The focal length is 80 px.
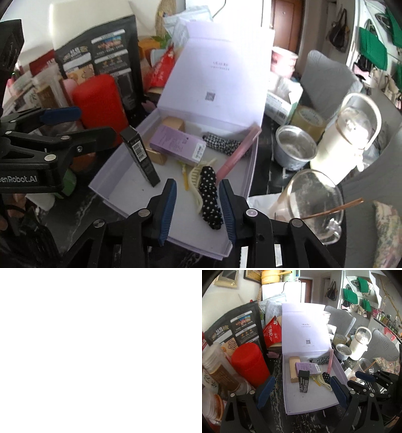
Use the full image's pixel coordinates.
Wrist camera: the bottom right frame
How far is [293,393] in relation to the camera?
9.59 inches

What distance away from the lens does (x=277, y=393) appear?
0.24m

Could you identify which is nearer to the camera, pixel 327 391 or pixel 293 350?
pixel 327 391

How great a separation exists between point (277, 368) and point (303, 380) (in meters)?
0.18

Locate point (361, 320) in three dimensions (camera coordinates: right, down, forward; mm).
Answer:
(1656, -963, 1480)

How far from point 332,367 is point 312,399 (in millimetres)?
173

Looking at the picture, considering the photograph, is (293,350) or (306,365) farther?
(293,350)

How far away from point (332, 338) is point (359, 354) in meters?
0.20

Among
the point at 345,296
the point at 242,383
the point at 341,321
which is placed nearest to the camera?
the point at 242,383

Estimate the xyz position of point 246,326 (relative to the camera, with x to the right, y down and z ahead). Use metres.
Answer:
(-0.191, -0.100, 0.205)

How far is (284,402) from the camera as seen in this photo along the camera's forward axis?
21.9 cm

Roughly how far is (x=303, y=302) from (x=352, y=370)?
0.91 meters

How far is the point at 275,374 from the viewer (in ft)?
0.97

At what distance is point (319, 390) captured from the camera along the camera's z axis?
255 millimetres

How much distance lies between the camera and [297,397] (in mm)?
232

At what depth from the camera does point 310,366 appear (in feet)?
0.91

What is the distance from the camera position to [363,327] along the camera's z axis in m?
0.27
